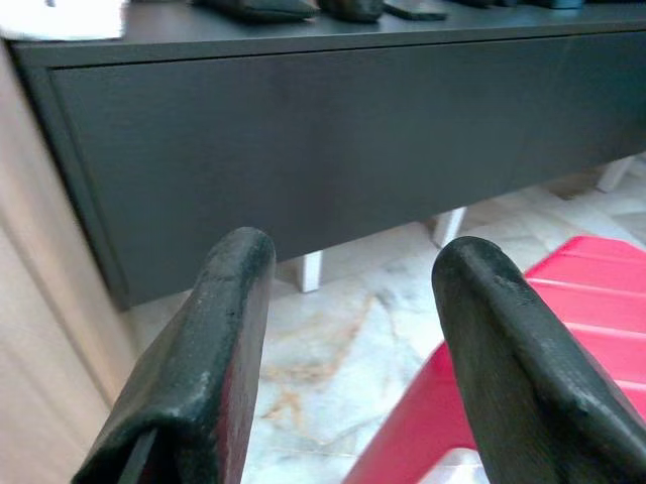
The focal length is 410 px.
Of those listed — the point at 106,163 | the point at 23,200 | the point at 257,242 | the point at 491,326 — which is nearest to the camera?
the point at 491,326

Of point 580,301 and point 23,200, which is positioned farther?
point 580,301

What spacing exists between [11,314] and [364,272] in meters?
0.785

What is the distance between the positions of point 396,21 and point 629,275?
0.440 meters

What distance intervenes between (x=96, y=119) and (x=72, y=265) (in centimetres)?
15.3

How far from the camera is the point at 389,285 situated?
3.261 feet

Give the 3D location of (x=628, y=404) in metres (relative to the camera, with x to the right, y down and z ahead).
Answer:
(0.043, 0.023, 0.057)

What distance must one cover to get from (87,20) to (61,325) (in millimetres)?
275

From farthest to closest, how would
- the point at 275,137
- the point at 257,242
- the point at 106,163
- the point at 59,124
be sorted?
the point at 275,137 → the point at 106,163 → the point at 59,124 → the point at 257,242

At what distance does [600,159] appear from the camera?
102.9 centimetres

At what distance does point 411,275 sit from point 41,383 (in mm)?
810

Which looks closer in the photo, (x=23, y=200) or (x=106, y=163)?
(x=23, y=200)

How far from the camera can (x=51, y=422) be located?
40.5 centimetres

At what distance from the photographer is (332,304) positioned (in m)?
0.932

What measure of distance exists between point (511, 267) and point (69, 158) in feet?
1.542

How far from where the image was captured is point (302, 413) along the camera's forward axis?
733 mm

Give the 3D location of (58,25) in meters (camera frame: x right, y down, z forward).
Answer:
(-0.240, -0.194, 0.365)

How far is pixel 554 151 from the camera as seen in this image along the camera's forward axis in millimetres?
902

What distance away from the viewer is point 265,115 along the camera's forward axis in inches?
20.17

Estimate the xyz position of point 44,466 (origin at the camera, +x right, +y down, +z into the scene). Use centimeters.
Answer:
(-30.3, 24.3, 44.1)

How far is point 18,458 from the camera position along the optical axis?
0.413m

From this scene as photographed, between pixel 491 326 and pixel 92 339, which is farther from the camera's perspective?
pixel 92 339

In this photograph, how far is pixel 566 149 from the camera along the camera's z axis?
3.023 ft
